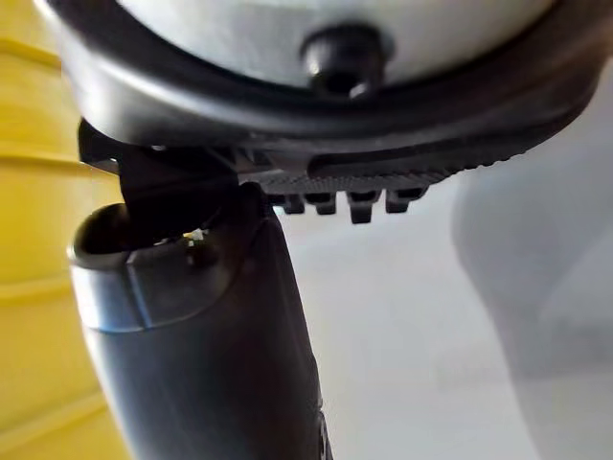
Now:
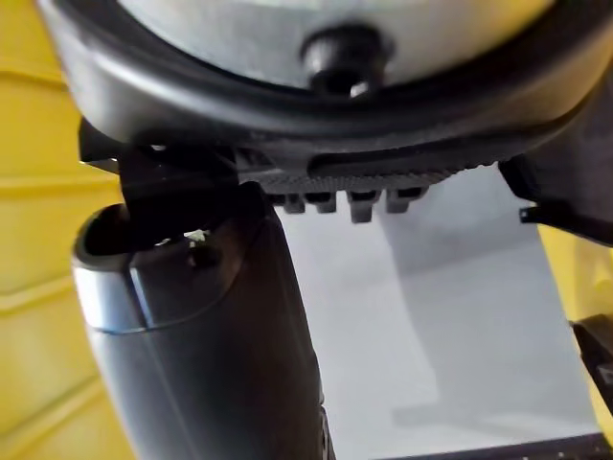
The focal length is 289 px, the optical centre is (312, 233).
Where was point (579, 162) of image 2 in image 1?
out of view
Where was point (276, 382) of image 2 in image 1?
on the gripper
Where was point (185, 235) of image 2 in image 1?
on the gripper
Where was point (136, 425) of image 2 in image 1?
moved
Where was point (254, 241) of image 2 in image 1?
on the gripper
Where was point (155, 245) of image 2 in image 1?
on the gripper
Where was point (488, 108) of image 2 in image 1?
on the gripper
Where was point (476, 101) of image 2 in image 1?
on the gripper
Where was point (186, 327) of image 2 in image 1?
on the gripper
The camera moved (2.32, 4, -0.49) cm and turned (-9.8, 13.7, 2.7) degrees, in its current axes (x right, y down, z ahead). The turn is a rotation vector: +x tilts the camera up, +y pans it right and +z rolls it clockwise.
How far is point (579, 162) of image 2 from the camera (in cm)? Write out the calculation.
In image 1: out of view, so can't triangulate
Depth by eye ~ 16.7 cm
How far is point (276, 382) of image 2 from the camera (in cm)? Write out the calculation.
In image 1: it moves with the camera, so can't triangulate
Depth by eye ~ 6.9 cm
